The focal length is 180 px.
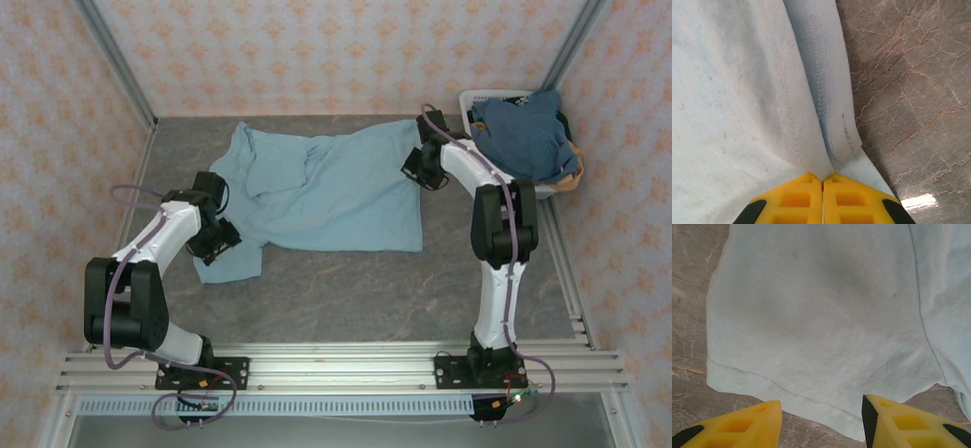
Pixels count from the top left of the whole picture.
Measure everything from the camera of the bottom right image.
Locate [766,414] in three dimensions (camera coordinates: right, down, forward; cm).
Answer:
(-2.1, 3.1, 7.3)

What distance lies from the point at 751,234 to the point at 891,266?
0.09 m

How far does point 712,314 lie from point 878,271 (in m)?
0.12

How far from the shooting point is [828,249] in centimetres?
11.8

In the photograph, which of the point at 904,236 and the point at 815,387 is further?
the point at 815,387

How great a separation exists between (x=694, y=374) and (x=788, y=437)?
9.9 cm

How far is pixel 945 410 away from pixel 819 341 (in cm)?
13.6

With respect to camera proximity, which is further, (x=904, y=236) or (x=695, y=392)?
(x=695, y=392)

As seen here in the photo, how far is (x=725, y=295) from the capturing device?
12.5cm

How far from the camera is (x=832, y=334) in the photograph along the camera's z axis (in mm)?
138

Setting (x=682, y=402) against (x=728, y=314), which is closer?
(x=728, y=314)

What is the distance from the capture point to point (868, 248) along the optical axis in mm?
118

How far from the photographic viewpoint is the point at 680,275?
0.391ft

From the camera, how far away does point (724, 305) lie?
127 millimetres

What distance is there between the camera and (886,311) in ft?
0.44

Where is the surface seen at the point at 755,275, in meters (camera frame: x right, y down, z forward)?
(-0.042, -0.040, 0.121)

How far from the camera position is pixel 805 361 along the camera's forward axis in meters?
0.14
